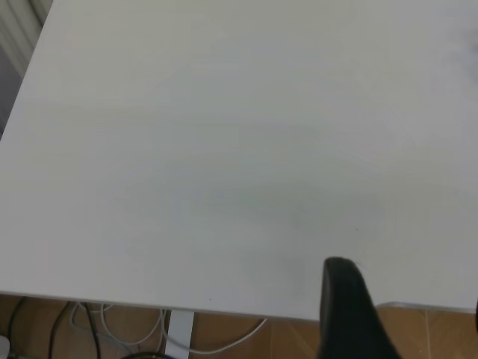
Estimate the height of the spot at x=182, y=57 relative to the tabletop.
about 0.0 centimeters

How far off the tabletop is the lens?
about 44.3 centimeters

